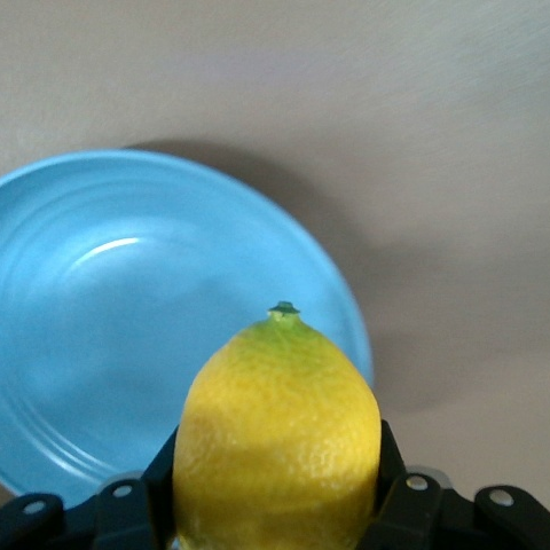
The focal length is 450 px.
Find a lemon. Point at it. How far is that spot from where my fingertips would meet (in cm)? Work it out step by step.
Where the fingertips would meet: pixel (283, 438), depth: about 16.4 cm
Lemon: pixel (277, 446), depth: about 11.3 cm
Ahead = object depth - fingertip depth = 11.3 - 16.4 = -5.1 cm
Right of the fingertips: about 0.2 cm
Down from the fingertips: about -1.7 cm
Total distance = sqrt(ahead^2 + right^2 + down^2) = sqrt((-5.1)^2 + 0.2^2 + (-1.7)^2) = 5.4 cm
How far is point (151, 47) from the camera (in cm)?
17.8
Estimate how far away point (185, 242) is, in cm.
19.8
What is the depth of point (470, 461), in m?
0.23
